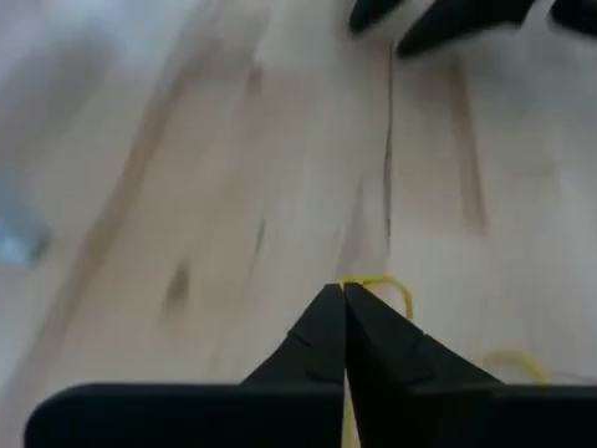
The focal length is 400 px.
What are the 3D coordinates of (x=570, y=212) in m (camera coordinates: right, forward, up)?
(0.124, 0.180, 0.005)

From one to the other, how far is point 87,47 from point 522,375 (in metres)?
0.302

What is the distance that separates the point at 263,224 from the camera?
17.8cm

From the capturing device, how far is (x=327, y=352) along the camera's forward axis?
6.7 centimetres

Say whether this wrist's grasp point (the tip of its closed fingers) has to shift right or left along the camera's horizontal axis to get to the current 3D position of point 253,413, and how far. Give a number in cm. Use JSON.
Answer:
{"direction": "left", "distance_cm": 1.6}

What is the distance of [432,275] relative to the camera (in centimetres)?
16.2

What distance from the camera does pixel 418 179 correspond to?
0.193 metres

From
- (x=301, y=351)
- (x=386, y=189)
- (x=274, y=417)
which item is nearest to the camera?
(x=274, y=417)

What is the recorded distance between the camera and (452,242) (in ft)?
0.562

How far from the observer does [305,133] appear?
0.698 feet

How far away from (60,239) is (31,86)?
123mm

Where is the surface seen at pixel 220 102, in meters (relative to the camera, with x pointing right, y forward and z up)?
(-0.044, 0.229, 0.069)

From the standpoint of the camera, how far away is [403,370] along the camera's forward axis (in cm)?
6.2

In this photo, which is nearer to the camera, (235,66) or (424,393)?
(424,393)

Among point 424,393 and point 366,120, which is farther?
point 366,120

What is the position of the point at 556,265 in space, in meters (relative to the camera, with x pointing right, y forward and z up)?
(0.107, 0.164, -0.017)

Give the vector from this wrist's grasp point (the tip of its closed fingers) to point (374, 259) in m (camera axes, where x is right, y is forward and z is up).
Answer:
(0.019, 0.058, 0.006)

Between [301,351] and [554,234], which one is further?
[554,234]

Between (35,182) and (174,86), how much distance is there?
0.092 meters

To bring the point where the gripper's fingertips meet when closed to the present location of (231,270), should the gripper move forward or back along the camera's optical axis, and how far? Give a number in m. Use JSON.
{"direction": "forward", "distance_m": 0.056}

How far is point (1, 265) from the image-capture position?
0.168m

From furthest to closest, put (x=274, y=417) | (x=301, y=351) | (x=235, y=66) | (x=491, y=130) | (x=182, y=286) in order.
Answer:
(x=235, y=66) > (x=491, y=130) > (x=182, y=286) > (x=301, y=351) > (x=274, y=417)

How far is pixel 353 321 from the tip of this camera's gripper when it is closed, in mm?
25

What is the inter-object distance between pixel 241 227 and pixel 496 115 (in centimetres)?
15.4

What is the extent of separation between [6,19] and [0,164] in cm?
15.3

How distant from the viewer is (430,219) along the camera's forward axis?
179 millimetres

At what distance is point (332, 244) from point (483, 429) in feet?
0.437
